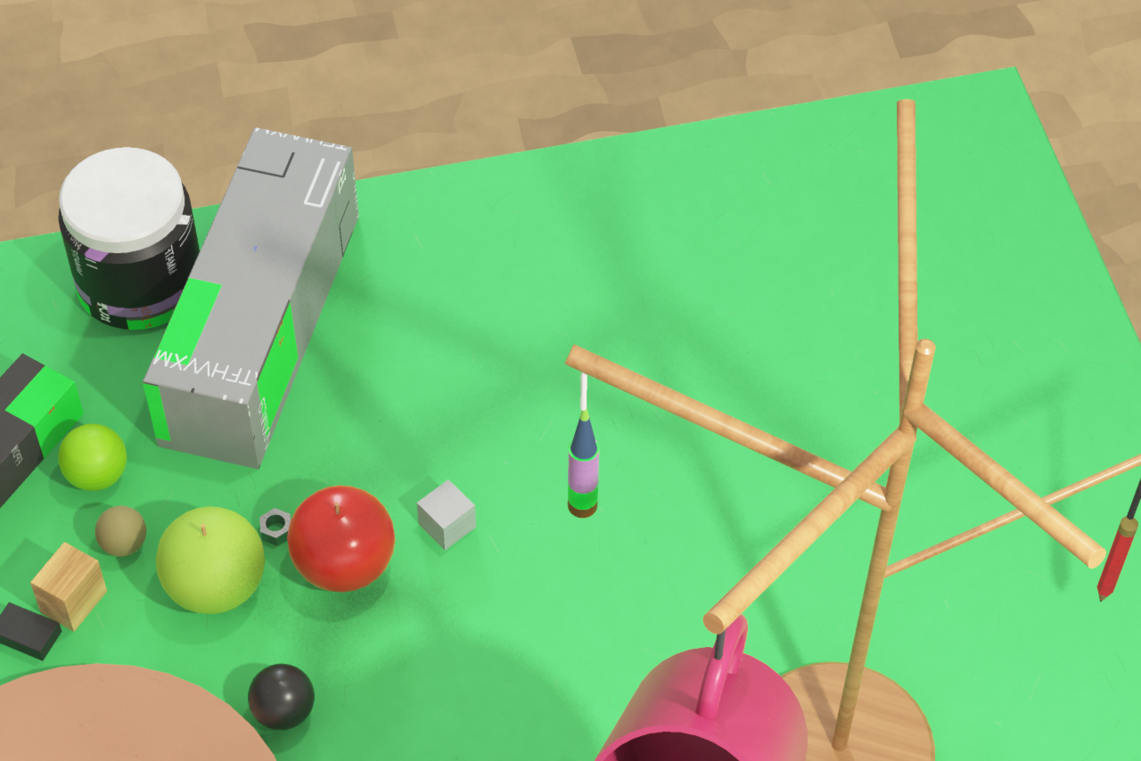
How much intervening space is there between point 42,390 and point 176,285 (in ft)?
0.381

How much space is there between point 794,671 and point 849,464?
16.5 centimetres

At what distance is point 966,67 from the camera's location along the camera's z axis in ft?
9.527

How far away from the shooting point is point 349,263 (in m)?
1.675

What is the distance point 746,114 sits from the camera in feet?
5.759

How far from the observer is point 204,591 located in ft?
4.841

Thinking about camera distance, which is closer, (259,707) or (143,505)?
(259,707)

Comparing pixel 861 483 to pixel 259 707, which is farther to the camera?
pixel 259 707

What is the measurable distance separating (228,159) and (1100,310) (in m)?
1.394

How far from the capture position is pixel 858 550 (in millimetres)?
1547

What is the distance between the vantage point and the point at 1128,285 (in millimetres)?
2719

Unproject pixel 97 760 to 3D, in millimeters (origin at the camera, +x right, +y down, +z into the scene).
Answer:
(-281, 226, 1455)

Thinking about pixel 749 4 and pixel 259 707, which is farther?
pixel 749 4

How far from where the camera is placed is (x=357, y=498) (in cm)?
149.8

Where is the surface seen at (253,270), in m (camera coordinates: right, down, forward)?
(-0.204, -0.071, 1.576)

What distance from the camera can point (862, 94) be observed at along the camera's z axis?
1.767 meters

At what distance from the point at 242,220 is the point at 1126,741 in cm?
64.9

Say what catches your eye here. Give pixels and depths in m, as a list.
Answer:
- block (447,514): 1.530 m
